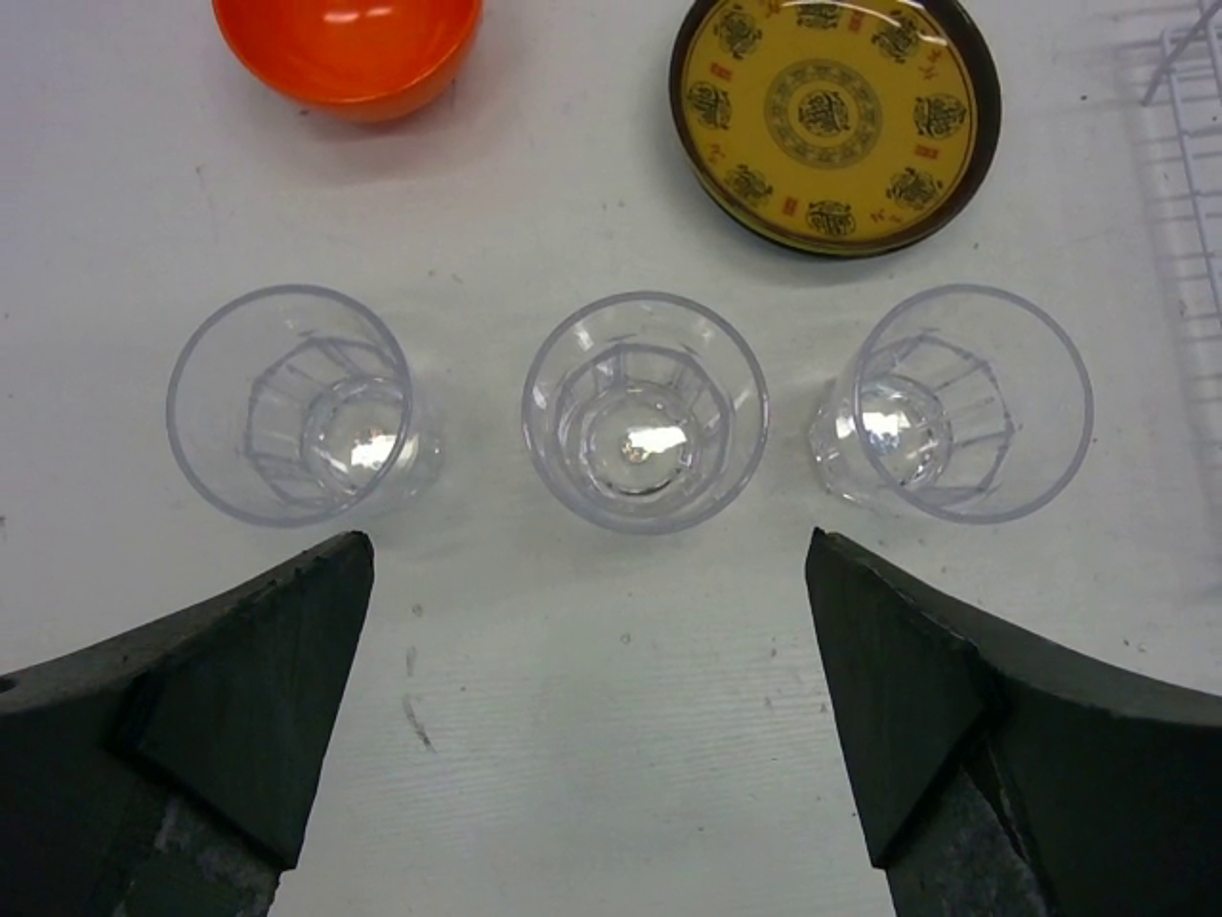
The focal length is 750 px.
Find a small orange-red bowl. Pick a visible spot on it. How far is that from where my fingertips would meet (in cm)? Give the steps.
Where the fingertips would meet: pixel (581, 588), depth ≈ 14.8 cm
Small orange-red bowl: pixel (354, 58), depth ≈ 33.6 cm
Ahead = object depth - fingertip depth = 33.6 - 14.8 = 18.8 cm
Right of the fingertips ≈ -11.4 cm
Down from the fingertips ≈ -21.0 cm
Straight-line distance = √(ahead² + right² + down²) = √(18.8² + (-11.4)² + (-21.0)²) = 30.4 cm
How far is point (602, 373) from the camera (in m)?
0.337
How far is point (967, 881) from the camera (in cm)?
8.3
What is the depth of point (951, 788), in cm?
8.6
